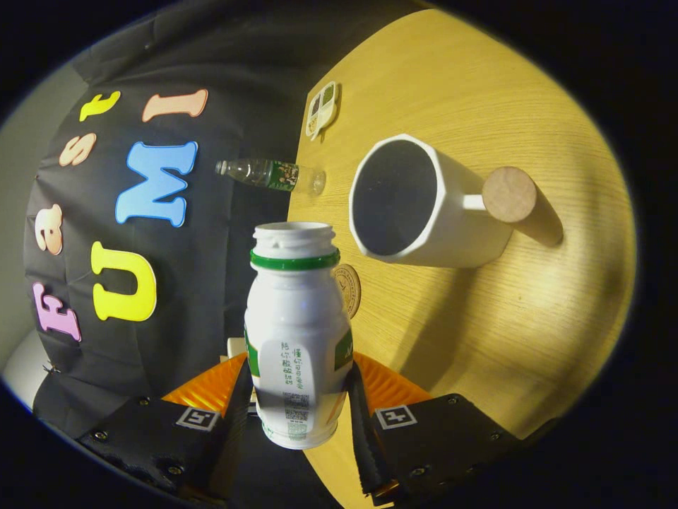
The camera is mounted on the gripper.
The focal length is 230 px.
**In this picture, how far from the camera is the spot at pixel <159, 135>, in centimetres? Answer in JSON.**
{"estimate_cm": 56.1}

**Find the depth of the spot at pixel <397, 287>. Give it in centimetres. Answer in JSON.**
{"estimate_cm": 27.1}

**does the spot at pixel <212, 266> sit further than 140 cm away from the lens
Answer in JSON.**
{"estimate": false}

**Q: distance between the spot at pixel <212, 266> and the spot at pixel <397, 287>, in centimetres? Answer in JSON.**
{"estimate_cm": 63.0}

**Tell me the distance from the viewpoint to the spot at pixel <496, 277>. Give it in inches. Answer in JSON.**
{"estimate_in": 6.4}

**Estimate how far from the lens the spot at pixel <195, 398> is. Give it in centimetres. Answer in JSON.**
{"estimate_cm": 6.9}

